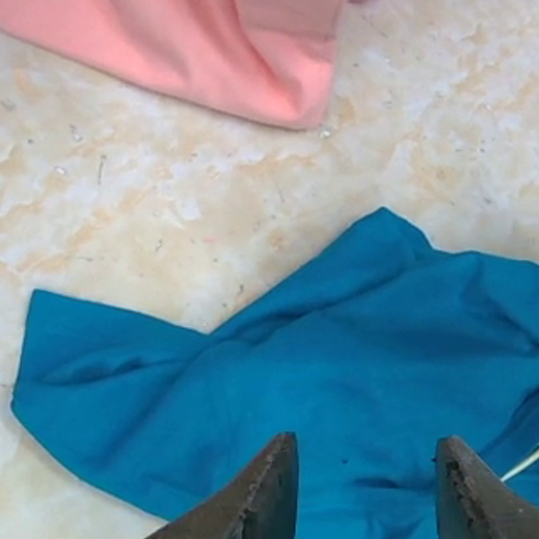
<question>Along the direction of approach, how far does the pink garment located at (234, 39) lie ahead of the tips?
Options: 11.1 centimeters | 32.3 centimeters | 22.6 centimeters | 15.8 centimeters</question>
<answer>32.3 centimeters</answer>
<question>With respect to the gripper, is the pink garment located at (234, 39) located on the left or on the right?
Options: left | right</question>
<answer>left</answer>
